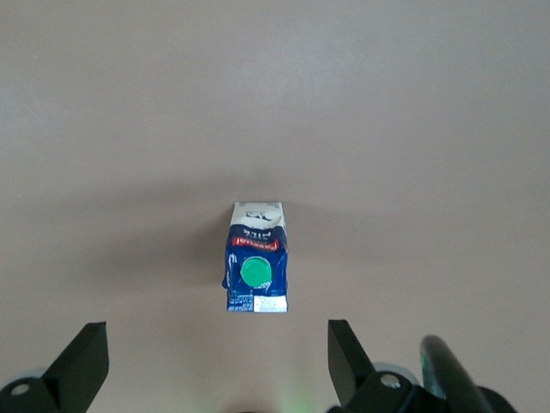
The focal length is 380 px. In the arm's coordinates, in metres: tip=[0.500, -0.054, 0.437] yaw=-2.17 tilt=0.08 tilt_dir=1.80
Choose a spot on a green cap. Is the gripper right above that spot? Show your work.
Green cap: at (256, 271)
Going straight down, the gripper lands at: (248, 178)
Error right in the picture ≈ 0.014 m
Error up in the picture ≈ -0.074 m
Picture right, in the arm's axes = (cos(yaw), sin(yaw)) = (cos(-2.17), sin(-2.17)) = (-0.564, -0.826)
Picture up, in the arm's axes = (-sin(yaw), cos(yaw)) = (0.826, -0.564)
Move = error right * picture right + error up * picture up = 0.014 * (-0.564, -0.826) + (-0.074) * (0.826, -0.564) = (-0.069, 0.030) m
Goal = tip + move = (0.500, -0.054) + (-0.069, 0.030) = (0.431, -0.024) m
Distance to move = sqrt((-0.069)^2 + 0.030^2) = 0.075 m
Lined up (within 0.02 m)? 0.075 >= 0.02, so no
